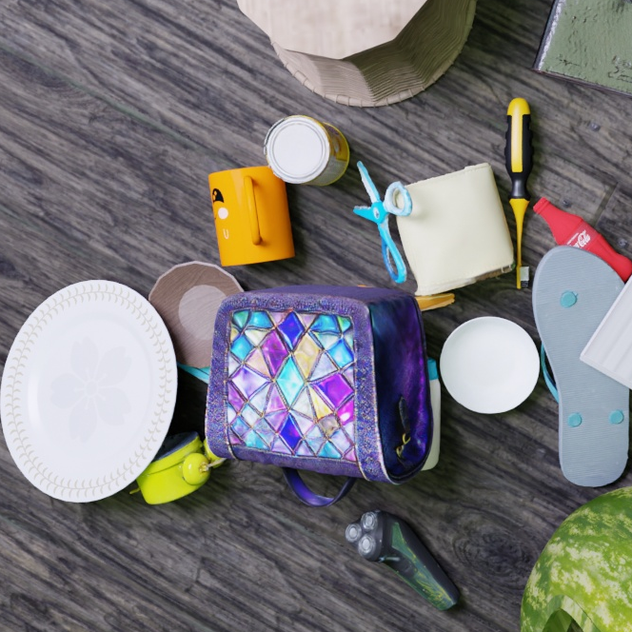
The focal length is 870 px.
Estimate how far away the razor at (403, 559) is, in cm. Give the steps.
Edges: (348, 525), (458, 601)
Actual size across the view ≈ 14.7 cm
Size in the image = sqrt((458 - 348)^2 + (601 - 525)^2) = 134 px
Distance = focal length * actual size / size in the image = 870 * 14.7 / 134 = 95.4 cm
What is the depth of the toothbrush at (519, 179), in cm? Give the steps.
Edges: (519, 98), (518, 289)
Actual size across the view ≈ 19.9 cm
Size in the image = sqrt((519 - 518)^2 + (289 - 98)^2) = 191 px
Distance = focal length * actual size / size in the image = 870 * 19.9 / 191 = 90.6 cm
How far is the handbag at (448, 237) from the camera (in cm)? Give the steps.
Edges: (438, 175), (468, 284)
Actual size across the view ≈ 11.6 cm
Size in the image = sqrt((468 - 438)^2 + (284 - 175)^2) = 113 px
Distance = focal length * actual size / size in the image = 870 * 11.6 / 113 = 89.3 cm
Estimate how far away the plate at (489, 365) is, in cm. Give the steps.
Edges: (438, 365), (539, 365)
Actual size across the view ≈ 10.8 cm
Size in the image = 539 - 438 = 101 px
Distance = focal length * actual size / size in the image = 870 * 10.8 / 101 = 93.0 cm
